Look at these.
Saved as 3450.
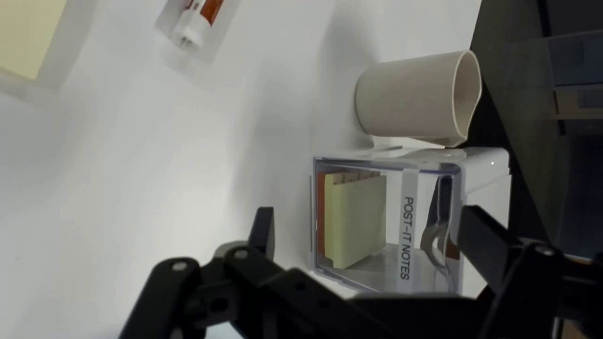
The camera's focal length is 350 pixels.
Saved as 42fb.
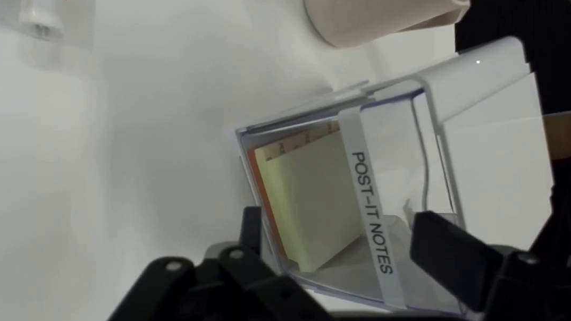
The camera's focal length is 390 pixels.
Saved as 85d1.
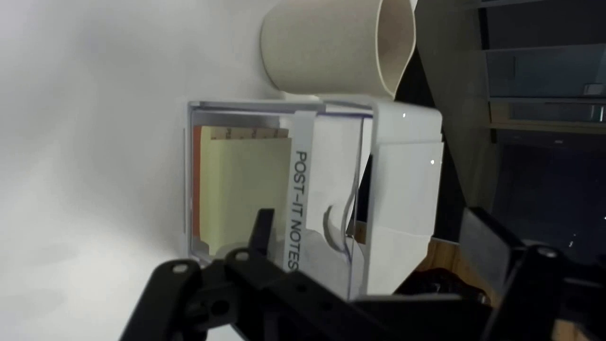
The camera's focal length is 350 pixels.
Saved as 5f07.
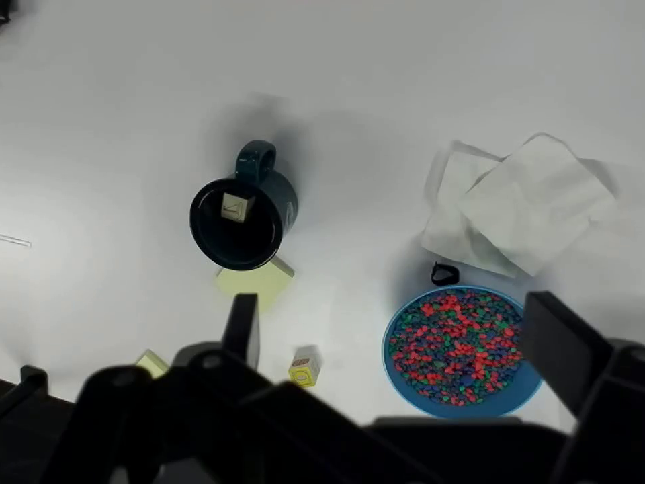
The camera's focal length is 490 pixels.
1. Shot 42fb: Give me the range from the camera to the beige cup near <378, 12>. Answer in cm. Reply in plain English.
Seen from the camera, the beige cup near <378, 12> lies at a depth of 27.8 cm.
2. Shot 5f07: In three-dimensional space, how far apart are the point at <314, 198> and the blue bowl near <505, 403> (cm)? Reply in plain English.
As the crow flies, the point at <314, 198> to the blue bowl near <505, 403> is 32.5 cm.
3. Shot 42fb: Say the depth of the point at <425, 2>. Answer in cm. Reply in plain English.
Along the camera's viewing axis, the point at <425, 2> is 25.9 cm out.
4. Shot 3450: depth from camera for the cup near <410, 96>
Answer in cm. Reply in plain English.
From the lens, the cup near <410, 96> is about 31.7 cm away.
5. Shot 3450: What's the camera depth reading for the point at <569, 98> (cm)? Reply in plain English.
The range from the camera to the point at <569, 98> is 451.4 cm.
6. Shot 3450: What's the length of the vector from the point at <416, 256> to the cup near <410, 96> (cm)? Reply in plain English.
The distance separating the point at <416, 256> and the cup near <410, 96> is roughly 14.7 cm.
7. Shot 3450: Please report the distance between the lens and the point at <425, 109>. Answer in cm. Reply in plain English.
The point at <425, 109> has a depth from the camera of 31.0 cm.
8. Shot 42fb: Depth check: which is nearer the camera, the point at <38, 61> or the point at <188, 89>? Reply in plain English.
Checking the point at <38, 61> against the point at <188, 89>, the one with less depth is the point at <38, 61>.
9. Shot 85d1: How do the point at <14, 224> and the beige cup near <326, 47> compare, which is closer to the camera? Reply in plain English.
Of the point at <14, 224> and the beige cup near <326, 47>, nearest the camera position is the point at <14, 224>.
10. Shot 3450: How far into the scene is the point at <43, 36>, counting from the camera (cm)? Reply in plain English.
The point at <43, 36> appears at a camera distance of 15.7 cm.
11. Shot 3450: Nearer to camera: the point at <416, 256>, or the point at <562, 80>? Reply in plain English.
Between the point at <562, 80> and the point at <416, 256>, the nearer to the camera turns out to be the point at <416, 256>.
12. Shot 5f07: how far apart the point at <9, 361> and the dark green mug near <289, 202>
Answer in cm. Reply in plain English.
A straight line from the point at <9, 361> to the dark green mug near <289, 202> would be 61.0 cm long.
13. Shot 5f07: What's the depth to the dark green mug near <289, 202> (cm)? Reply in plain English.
The range from the camera to the dark green mug near <289, 202> is 55.4 cm.
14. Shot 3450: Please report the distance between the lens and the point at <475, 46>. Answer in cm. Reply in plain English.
The camera sees the point at <475, 46> at a depth of 270.4 cm.
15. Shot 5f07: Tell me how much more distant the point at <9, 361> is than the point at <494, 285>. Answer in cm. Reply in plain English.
From the viewpoint, the point at <9, 361> is farther than the point at <494, 285> by approximately 22.6 cm.
